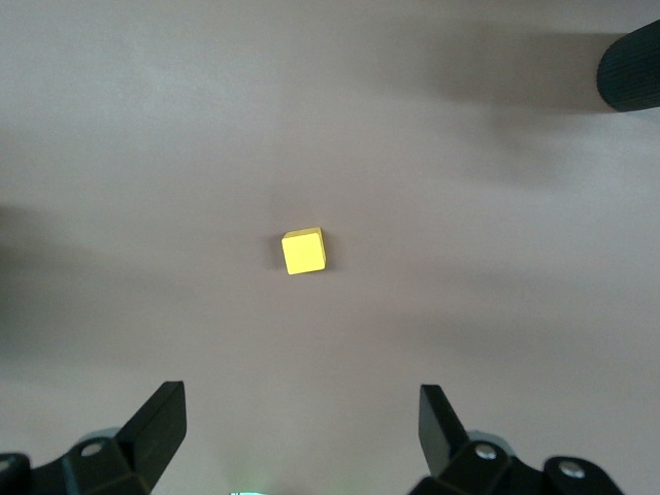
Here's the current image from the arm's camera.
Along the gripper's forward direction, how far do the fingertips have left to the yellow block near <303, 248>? 36 centimeters in the pointing direction.
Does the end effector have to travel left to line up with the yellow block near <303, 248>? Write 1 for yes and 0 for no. 1
